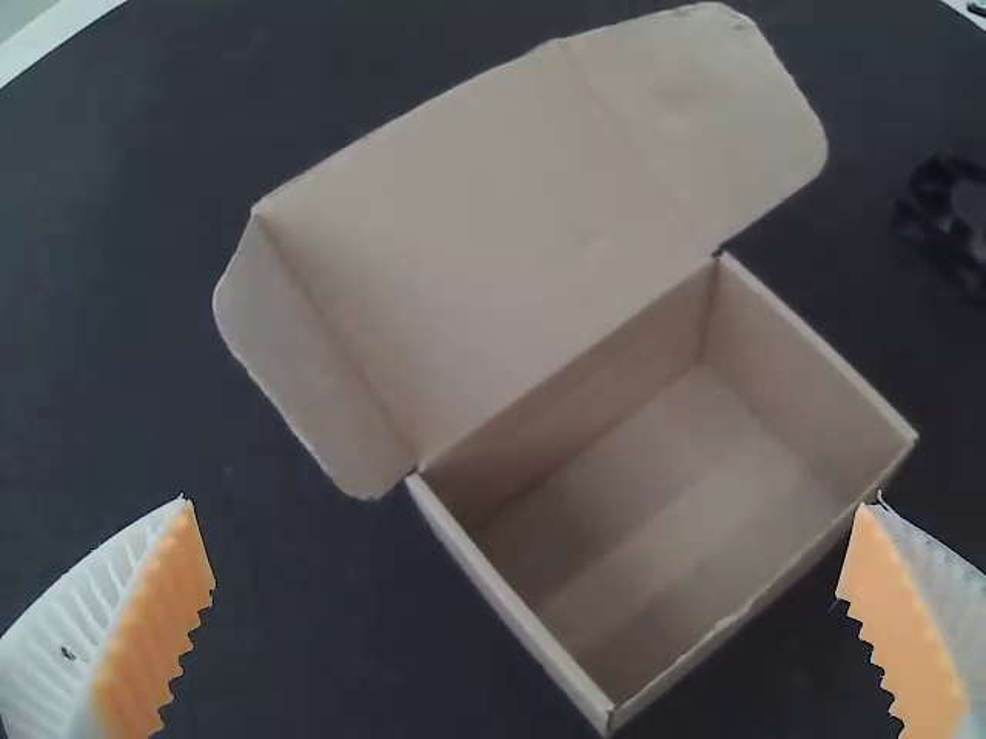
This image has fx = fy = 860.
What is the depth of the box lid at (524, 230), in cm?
37.2
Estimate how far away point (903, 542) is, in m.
0.112
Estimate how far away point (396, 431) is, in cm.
33.3
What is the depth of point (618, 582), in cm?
39.7
